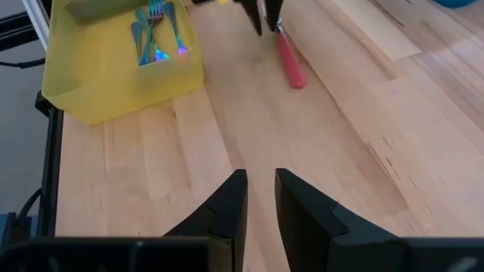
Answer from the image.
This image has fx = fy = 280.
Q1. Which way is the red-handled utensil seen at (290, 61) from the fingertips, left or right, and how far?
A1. right 2.3in

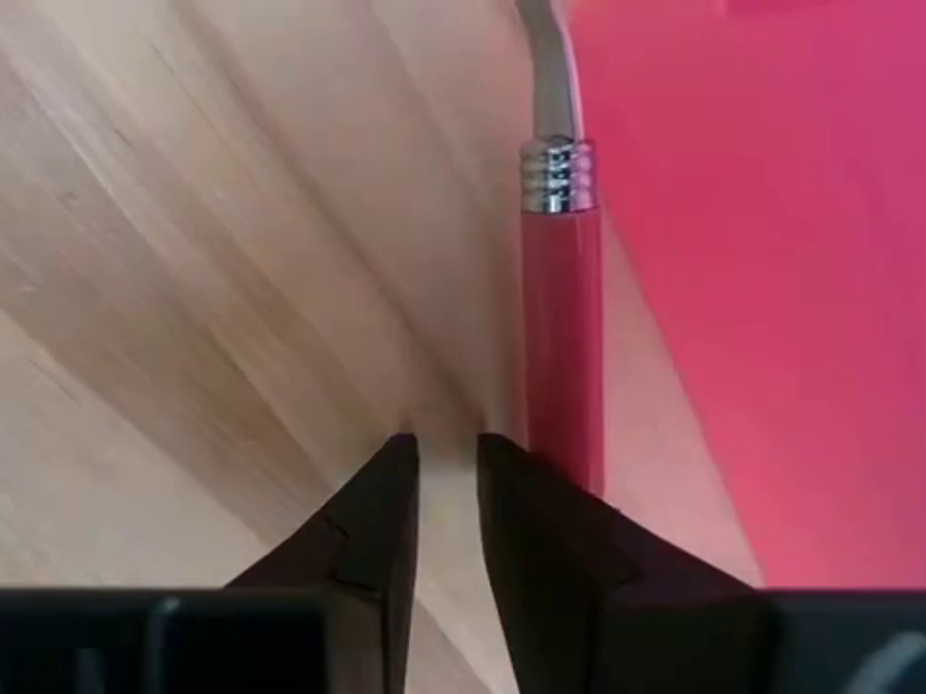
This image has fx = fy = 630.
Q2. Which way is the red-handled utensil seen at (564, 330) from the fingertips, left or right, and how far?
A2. right 0.6in

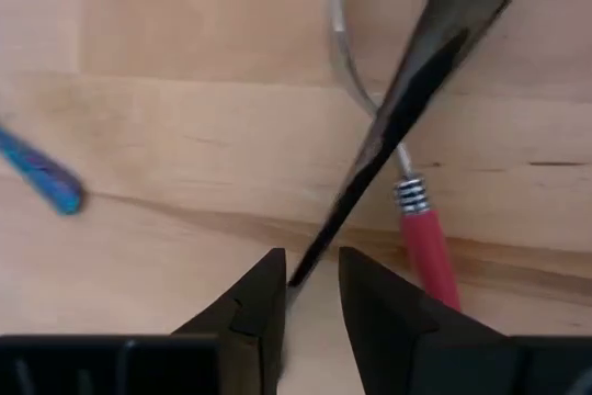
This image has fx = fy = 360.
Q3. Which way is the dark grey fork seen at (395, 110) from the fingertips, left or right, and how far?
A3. right 0.8in

